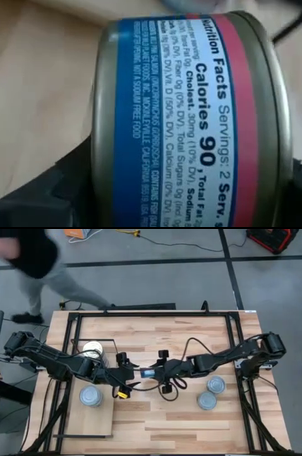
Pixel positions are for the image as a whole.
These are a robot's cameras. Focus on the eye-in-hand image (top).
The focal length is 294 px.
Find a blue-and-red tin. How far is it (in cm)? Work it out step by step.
Pixel: (191, 134)
Endpoints: (91, 131), (288, 131)
Span in pixels = 288 − 91 = 197 px
Actual span ≈ 4.7 cm
Depth = focal length × actual span / span in pixels = 294 × 4.7 / 197 = 7.0 cm
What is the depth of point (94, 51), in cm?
31.5
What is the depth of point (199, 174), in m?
0.066
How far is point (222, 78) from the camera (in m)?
0.073
